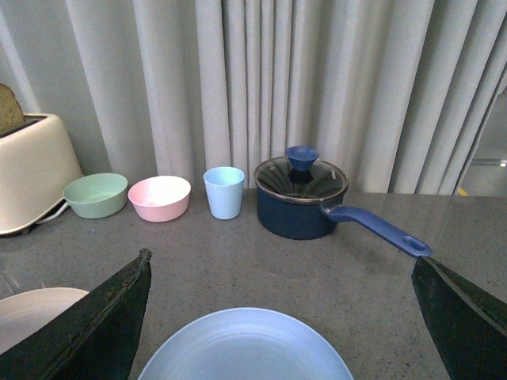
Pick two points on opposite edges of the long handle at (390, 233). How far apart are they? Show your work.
True size ≈ 15.4 cm
Opposite edges: (333, 208), (431, 252)
Apparent size = √((431 - 333)² + (252 - 208)²) = 107 px
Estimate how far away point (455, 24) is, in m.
0.510
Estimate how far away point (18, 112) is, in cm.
58.2
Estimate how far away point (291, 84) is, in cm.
58.0
